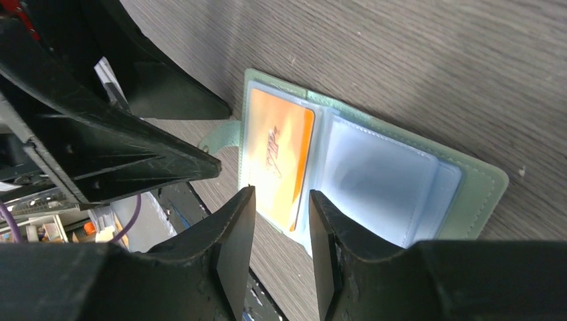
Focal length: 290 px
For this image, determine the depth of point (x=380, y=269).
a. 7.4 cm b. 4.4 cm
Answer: b
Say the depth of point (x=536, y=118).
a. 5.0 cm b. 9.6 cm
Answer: b
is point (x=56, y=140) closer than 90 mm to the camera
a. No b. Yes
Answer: a
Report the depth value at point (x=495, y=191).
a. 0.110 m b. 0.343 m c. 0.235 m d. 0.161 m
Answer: a
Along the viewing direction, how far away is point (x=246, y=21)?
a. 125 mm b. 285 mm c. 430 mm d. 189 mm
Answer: d
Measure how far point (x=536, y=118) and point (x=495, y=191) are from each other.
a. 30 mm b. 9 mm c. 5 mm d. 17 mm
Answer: a
